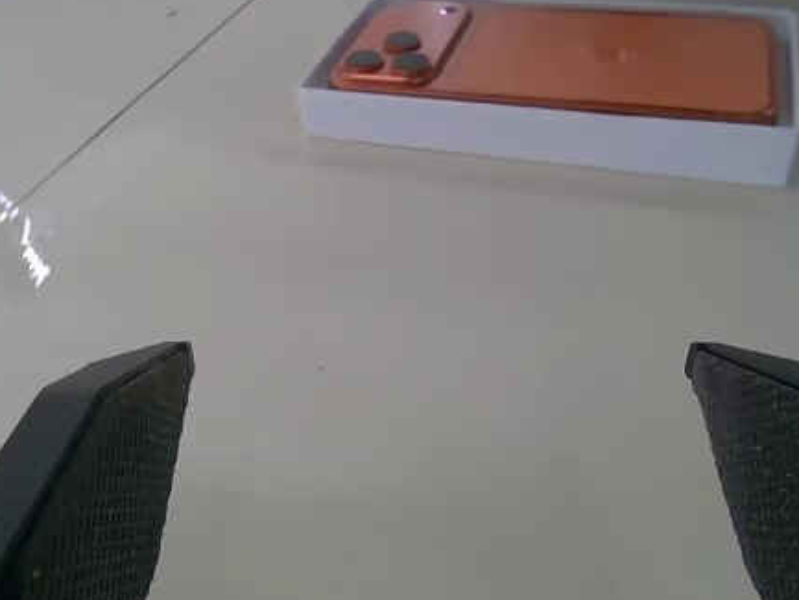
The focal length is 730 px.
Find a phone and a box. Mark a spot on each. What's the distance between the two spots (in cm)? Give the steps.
Phone: at (576, 58), depth ≈ 27.2 cm
Box: at (548, 144), depth ≈ 25.5 cm
Difference in the image plane ≈ 3.9 cm
Depth difference = 27.2 - 25.5 = 1.7 cm
Distance = √(difference in the image plane² + depth difference²) = √(3.9² + 1.7²) = 4.3 cm
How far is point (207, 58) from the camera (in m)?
0.355
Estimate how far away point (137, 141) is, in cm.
30.7
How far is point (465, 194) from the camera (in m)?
0.252
